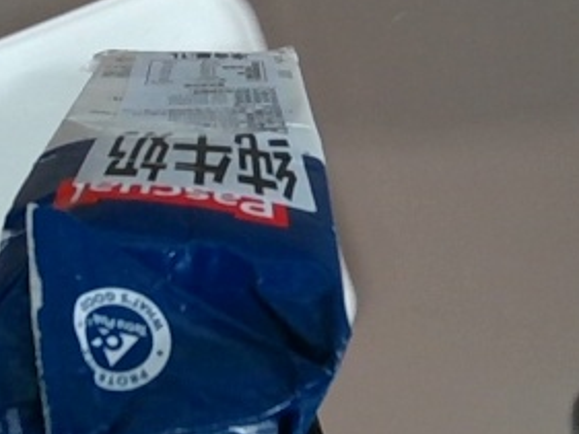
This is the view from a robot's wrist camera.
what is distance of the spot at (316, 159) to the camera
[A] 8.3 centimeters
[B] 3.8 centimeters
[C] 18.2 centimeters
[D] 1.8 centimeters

C

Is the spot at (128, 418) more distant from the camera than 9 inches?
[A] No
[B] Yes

A

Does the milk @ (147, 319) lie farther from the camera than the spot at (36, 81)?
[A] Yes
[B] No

B

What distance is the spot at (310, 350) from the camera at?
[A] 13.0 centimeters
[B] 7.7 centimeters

A

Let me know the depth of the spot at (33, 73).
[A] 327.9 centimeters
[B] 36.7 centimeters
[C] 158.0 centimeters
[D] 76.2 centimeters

B

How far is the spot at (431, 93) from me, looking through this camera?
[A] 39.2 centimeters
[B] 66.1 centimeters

A

